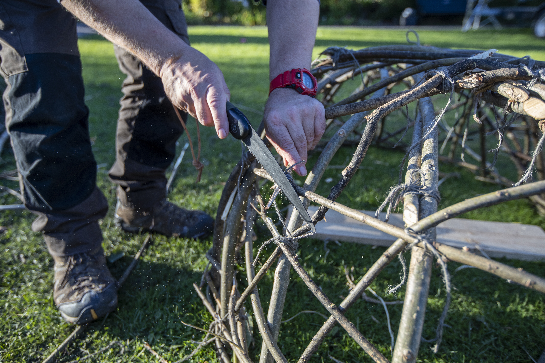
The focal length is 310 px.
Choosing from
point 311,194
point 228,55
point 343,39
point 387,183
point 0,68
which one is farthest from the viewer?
point 343,39

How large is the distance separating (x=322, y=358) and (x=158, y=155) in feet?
4.89

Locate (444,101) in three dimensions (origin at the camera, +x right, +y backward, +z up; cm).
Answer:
(227, -404, 106)

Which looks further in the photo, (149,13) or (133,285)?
(133,285)

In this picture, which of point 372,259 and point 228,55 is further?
point 228,55

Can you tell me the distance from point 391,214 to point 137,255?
173 centimetres

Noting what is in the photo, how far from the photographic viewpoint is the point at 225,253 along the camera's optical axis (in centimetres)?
119

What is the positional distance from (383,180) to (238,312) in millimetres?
1861

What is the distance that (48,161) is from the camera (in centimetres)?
140

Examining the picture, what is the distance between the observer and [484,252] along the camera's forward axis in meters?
1.84

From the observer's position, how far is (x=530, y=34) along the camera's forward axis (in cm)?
1150

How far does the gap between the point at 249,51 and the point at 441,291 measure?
7.82 m

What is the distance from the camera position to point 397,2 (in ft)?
52.8

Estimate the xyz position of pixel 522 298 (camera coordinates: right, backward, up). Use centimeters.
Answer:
(134, -164, -63)

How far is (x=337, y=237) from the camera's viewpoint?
1934 millimetres

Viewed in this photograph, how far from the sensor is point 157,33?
107cm

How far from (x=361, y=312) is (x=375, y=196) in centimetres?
103

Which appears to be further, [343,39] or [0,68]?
[343,39]

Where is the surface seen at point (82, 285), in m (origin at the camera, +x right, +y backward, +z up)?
(-0.96, -1.54, -0.52)

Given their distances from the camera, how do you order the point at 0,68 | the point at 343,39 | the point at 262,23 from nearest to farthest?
the point at 0,68 < the point at 343,39 < the point at 262,23

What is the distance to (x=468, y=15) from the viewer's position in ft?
46.3

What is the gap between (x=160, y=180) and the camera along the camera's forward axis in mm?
2031

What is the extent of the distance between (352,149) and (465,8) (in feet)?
56.5
